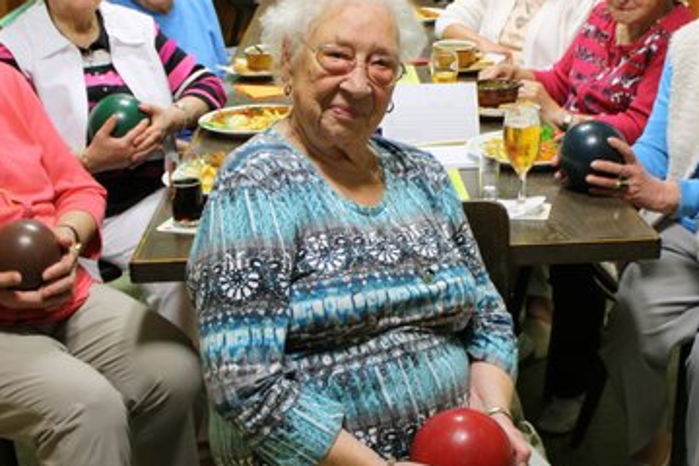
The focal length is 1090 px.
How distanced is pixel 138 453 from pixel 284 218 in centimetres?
80

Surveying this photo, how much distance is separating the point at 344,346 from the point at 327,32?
50 cm

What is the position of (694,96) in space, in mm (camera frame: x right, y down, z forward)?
(774, -307, 2431)

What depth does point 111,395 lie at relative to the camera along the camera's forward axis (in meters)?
2.02

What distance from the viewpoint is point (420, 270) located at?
1.73m

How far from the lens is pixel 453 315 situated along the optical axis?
70.0 inches

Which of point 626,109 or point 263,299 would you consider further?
point 626,109

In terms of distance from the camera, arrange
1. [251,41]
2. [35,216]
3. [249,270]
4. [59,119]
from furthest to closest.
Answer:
[251,41]
[59,119]
[35,216]
[249,270]

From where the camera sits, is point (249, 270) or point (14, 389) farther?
point (14, 389)

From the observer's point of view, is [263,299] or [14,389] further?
[14,389]

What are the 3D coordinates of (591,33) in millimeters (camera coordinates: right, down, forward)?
(664, -546, 2973)

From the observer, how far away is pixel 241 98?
10.1ft

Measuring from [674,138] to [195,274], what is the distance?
4.37 feet

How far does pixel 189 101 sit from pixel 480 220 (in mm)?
1211

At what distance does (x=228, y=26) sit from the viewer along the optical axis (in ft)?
26.0

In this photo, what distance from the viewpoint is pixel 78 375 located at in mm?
2016

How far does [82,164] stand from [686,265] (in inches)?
56.0

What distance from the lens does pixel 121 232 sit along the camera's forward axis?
273 cm

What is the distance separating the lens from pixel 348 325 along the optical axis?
1669mm

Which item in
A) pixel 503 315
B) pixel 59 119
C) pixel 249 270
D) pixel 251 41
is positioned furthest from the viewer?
pixel 251 41

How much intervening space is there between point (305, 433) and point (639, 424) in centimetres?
115

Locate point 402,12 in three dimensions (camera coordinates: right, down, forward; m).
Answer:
(0.09, -0.37, 1.83)

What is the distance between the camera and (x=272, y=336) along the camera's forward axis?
1.59 m
